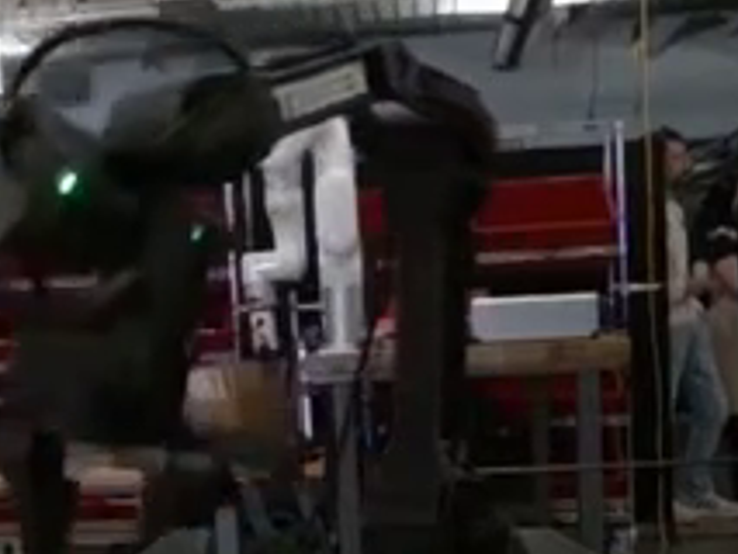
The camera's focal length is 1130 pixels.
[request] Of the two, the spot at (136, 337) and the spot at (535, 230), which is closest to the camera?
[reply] the spot at (136, 337)
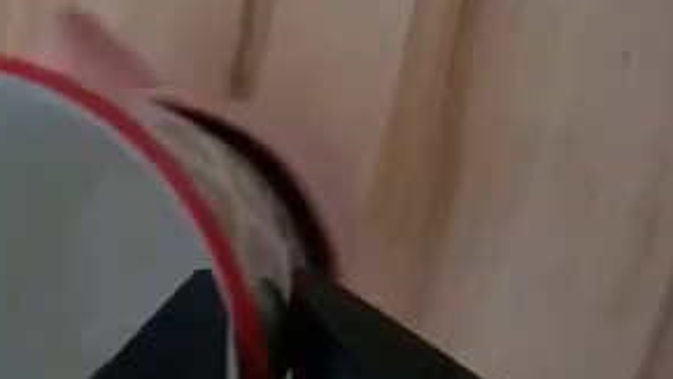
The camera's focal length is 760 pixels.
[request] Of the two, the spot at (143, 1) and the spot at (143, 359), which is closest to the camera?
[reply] the spot at (143, 359)
